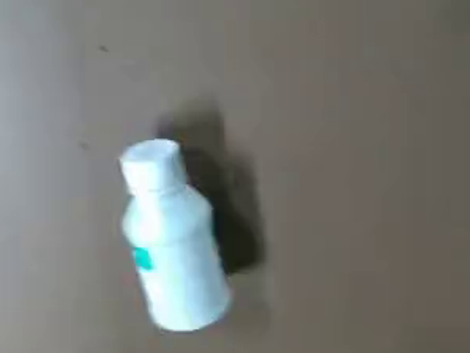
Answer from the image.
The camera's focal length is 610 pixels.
Question: Camera-to-white disinfectant bottle range?
A: 0.318 metres
B: 1.103 metres
C: 0.592 metres
Answer: A

Question: 0.067 metres of clearance, enough for the white disinfectant bottle?
A: No
B: Yes
Answer: B

Question: The white disinfectant bottle — real length?
A: 0.063 metres
B: 0.107 metres
C: 0.037 metres
D: 0.181 metres
Answer: B

